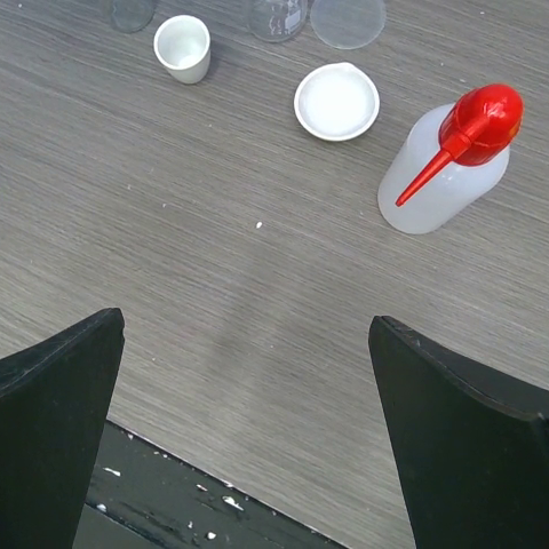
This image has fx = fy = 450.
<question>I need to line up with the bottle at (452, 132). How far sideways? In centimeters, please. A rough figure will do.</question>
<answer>10 cm to the right</answer>
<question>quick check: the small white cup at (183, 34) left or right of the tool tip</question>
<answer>left</answer>
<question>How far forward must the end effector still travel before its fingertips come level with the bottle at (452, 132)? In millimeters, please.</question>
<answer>121 mm</answer>
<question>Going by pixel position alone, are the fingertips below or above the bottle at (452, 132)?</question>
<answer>below</answer>
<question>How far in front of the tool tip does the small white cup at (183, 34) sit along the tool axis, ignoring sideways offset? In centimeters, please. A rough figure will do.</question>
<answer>30 cm</answer>
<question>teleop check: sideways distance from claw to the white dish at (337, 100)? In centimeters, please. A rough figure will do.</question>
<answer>7 cm to the right</answer>
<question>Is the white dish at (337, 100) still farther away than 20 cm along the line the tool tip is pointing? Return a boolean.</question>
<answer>true</answer>
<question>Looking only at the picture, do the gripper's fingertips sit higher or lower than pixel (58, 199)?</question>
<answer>lower</answer>
